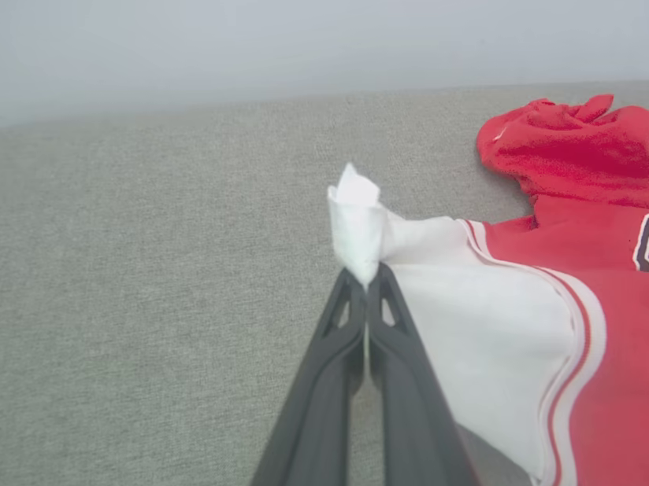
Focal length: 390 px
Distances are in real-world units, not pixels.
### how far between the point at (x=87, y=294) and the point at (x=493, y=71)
58 cm

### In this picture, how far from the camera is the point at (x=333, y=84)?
55 cm

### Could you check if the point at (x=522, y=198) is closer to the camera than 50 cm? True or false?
True

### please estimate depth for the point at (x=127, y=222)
29 cm

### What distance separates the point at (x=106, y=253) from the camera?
27 cm

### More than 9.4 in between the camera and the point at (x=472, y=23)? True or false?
True

